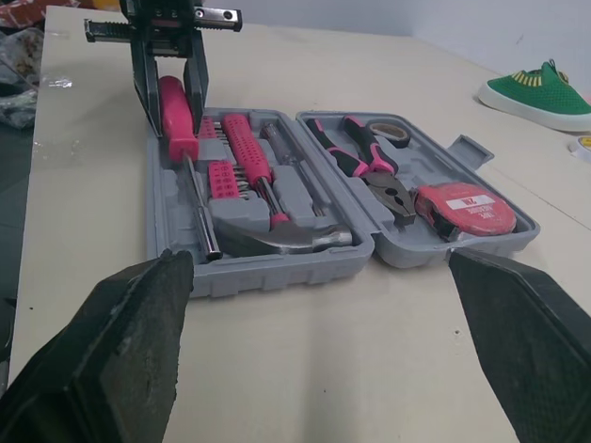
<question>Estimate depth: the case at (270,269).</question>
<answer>18.1 centimeters</answer>
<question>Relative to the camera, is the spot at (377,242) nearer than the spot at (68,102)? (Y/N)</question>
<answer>Y</answer>
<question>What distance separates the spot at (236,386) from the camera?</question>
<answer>15.0 centimeters</answer>
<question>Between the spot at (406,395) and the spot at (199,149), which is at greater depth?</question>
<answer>the spot at (199,149)</answer>
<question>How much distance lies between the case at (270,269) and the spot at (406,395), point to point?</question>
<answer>8.2 centimeters</answer>
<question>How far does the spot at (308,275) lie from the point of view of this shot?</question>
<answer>19.2 centimeters</answer>
